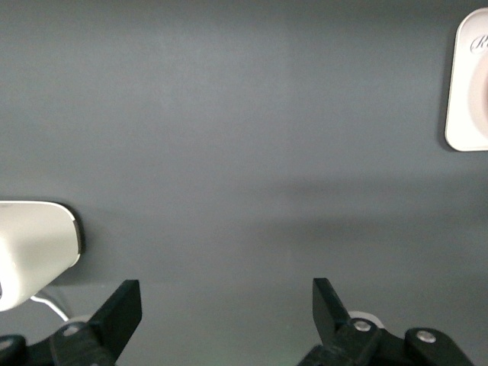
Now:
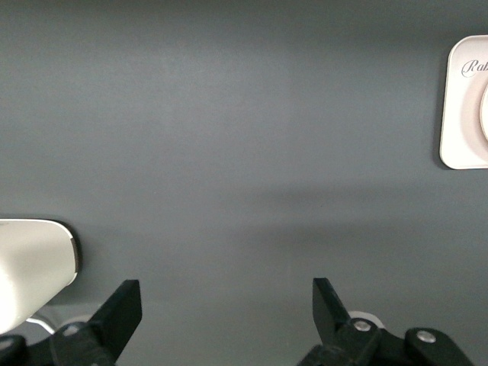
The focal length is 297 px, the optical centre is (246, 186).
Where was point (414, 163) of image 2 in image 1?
[418, 145]
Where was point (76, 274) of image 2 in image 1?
[79, 255]
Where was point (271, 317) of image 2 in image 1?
[271, 300]
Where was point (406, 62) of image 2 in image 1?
[411, 38]
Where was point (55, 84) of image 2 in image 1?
[53, 65]
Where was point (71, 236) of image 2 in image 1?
[73, 218]
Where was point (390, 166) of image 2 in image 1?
[392, 148]
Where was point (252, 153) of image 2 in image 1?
[252, 135]
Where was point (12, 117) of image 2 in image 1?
[12, 99]
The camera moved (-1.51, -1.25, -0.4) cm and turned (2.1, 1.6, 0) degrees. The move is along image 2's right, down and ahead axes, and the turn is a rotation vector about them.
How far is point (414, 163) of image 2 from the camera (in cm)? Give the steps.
Same point in image 1: (418, 145)
Lens distortion: small
With the camera's turn undone = (418, 145) rotated by (-2.1, -1.6, 0) degrees = (406, 157)
Parallax in x = 406 - 414 = -8 px, too small to triangulate
Depth ≈ 52.8 cm
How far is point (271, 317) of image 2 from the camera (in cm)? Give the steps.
Same point in image 1: (271, 300)
Lens distortion: small
With the camera's turn undone = (271, 300) rotated by (-2.1, -1.6, 0) degrees = (263, 312)
Parallax in x = 263 - 271 = -8 px, too small to triangulate
Depth ≈ 58.8 cm
